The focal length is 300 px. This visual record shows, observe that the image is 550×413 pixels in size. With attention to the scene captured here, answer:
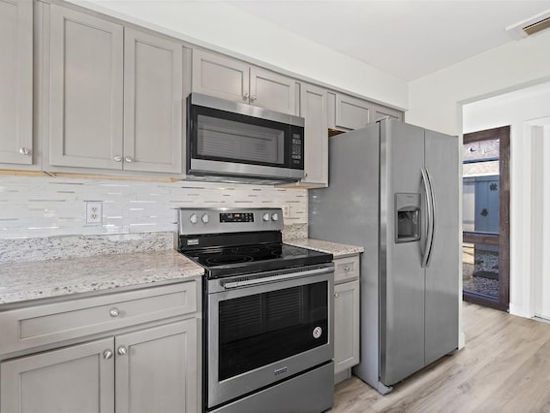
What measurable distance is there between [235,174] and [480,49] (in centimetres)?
220

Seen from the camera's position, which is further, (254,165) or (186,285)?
(254,165)

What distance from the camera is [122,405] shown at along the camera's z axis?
1301 millimetres

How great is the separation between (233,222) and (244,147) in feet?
1.84

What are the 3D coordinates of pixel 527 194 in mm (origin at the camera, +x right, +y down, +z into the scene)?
(2805, -135, 3263)

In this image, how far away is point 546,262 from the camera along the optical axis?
326cm

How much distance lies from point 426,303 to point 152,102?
2275mm

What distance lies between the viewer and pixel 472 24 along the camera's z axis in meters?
2.02

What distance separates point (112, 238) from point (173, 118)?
0.80 metres

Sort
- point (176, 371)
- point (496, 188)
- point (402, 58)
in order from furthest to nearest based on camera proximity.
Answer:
point (496, 188) → point (402, 58) → point (176, 371)

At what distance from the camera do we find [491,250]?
363 cm

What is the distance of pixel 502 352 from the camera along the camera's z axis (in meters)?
2.54

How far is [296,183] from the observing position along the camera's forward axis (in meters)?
2.29

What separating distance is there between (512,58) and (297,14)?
1.67 m

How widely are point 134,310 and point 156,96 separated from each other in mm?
1130

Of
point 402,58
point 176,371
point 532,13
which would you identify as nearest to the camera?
point 176,371

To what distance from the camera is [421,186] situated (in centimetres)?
214

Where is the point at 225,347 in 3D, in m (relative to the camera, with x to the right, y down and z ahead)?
(-0.25, 0.71, 1.51)

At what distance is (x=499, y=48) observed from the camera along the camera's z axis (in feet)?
7.50

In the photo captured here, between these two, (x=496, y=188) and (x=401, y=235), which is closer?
(x=401, y=235)

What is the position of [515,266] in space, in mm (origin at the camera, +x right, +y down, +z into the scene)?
(2770, 684, 3381)

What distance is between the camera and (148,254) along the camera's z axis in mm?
1832
